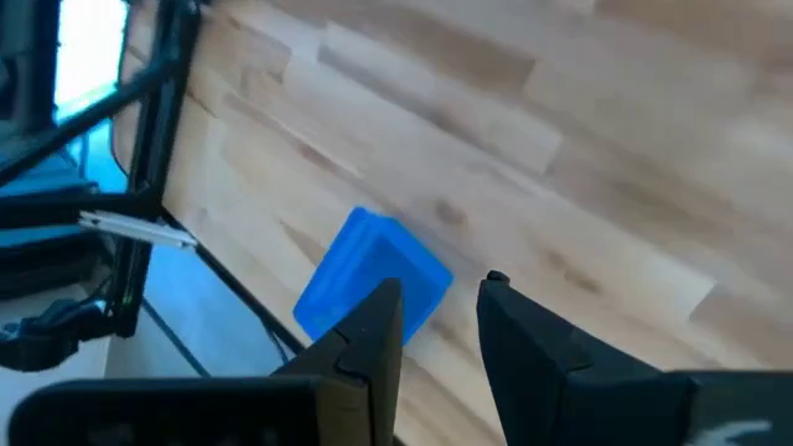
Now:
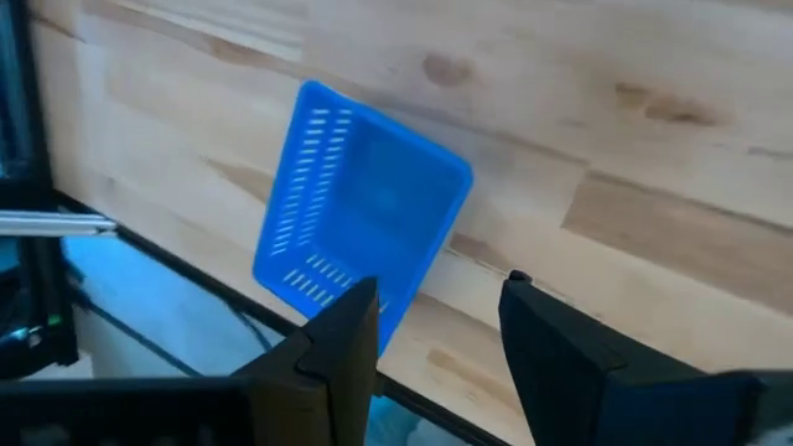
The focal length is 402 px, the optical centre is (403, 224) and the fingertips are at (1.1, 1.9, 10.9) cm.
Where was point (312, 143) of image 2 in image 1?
[353, 240]
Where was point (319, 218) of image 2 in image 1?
[344, 286]
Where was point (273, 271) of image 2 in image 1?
[307, 314]
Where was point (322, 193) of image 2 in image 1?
[351, 270]
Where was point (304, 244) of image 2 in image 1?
[332, 300]
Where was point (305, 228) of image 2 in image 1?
[334, 290]
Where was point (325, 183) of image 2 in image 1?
[354, 264]
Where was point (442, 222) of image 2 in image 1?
[428, 305]
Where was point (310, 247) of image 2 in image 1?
[335, 302]
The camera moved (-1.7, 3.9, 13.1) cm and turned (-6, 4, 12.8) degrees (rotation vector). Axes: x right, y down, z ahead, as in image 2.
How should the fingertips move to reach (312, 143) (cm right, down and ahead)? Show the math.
Match in image 1: (353, 240)
Lens distortion: small
Without the rotation = (353, 240) rotated by (6, -4, -12.8) degrees = (325, 212)
Shift in y = 212 - 143 = 69 px
Pixels from centre = 212 - 224 = -12 px
Depth = (focal length * move down - pixels from centre * move ahead) / shift = (402 * 3.9 - (-12) * 13.1) / 69 = (1567.8 - (-157.2)) / 69 = 1725 / 69 = 25.0 cm
Right of the camera = (x - centre x) * depth / focal length = (312 - 403) * 25.0 / 402 = -5.7 cm
Down from the camera = (y - centre y) * depth / focal length = (143 - 224) * 25.0 / 402 = -5.0 cm
From the fingertips = (right, down, depth) - fingertips = (-5.7, -5.0, 25.0) - (1.1, 1.9, 10.9) = (-6.8, -6.9, 14.1) cm
If I closed now, would that point be between the fingertips? no
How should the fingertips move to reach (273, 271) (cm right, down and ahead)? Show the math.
Match in image 1: (307, 314)
Lens distortion: small
Without the rotation = (307, 314) rotated by (6, -4, -12.8) degrees = (297, 294)
Shift in x = 297 - 273 = 24 px
Pixels from centre = 297 - 403 = -106 px
Depth = (focal length * move right - pixels from centre * move ahead) / shift = (402 * (-1.7) - (-106) * 13.1) / 24 = (-683.4 - (-1388.6)) / 24 = 705.2 / 24 = 29.4 cm
Right of the camera = (x - centre x) * depth / focal length = (273 - 403) * 29.4 / 402 = -9.5 cm
Down from the camera = (y - centre y) * depth / focal length = (271 - 224) * 29.4 / 402 = 3.4 cm
From the fingertips = (right, down, depth) - fingertips = (-9.5, 3.4, 29.4) - (1.1, 1.9, 10.9) = (-10.6, 1.5, 18.5) cm
If I closed now, would that point be between the fingertips? no
